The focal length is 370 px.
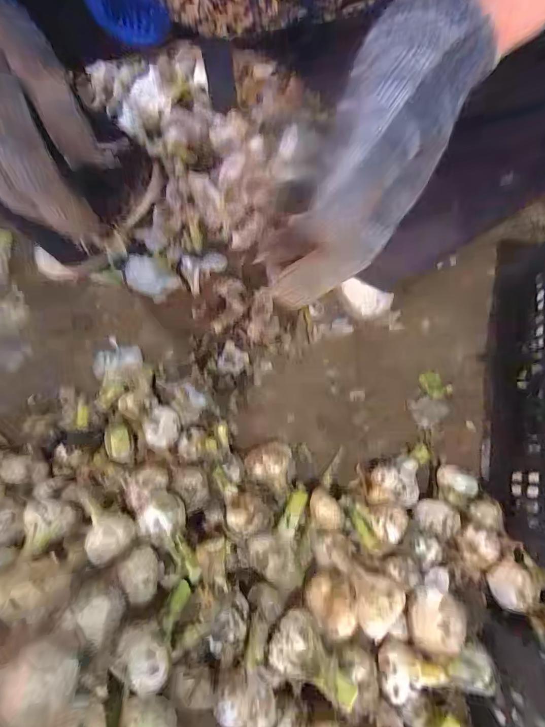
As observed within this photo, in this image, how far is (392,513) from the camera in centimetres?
43.6

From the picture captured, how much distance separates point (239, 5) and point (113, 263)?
1.388 feet

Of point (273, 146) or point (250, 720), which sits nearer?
point (250, 720)

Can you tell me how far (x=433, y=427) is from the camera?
21.61 inches

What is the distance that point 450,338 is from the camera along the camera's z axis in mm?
593

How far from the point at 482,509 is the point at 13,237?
0.795 m

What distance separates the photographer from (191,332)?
22.75 inches

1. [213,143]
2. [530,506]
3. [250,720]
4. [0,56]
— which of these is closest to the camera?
[0,56]

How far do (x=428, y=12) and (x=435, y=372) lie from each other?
48.1 centimetres

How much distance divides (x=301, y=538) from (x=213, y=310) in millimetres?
347

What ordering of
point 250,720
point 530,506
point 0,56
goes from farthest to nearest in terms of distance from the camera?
point 530,506
point 250,720
point 0,56

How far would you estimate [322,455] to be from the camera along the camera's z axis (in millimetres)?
540

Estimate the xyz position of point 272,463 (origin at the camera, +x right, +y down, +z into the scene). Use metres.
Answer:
(0.000, 0.127, 0.471)

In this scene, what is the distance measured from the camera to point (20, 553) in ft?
1.239

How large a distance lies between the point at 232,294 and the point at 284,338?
107 mm

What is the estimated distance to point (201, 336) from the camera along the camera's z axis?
576 mm

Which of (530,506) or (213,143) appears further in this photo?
(213,143)

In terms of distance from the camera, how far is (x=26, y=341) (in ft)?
1.854

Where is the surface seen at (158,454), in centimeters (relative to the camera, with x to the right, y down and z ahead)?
(-15.0, 11.9, 48.8)

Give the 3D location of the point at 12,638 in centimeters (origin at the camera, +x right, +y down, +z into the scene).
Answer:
(-22.2, 23.6, 31.9)

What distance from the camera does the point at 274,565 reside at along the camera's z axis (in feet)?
1.346

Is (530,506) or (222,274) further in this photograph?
(222,274)

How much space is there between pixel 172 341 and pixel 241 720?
443mm
